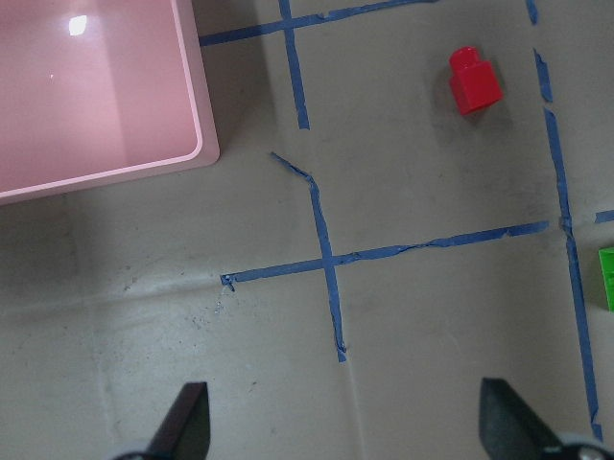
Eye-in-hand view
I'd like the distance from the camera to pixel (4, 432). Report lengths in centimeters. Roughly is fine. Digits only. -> 46
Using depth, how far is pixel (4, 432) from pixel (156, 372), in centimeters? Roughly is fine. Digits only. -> 18
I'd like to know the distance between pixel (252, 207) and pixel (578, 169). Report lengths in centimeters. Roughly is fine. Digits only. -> 32
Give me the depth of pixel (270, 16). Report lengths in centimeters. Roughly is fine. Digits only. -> 44
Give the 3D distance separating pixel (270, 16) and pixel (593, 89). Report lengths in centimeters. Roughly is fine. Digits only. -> 32
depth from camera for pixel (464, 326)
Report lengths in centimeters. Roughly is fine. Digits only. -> 44
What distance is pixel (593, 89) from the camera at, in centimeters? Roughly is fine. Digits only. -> 43
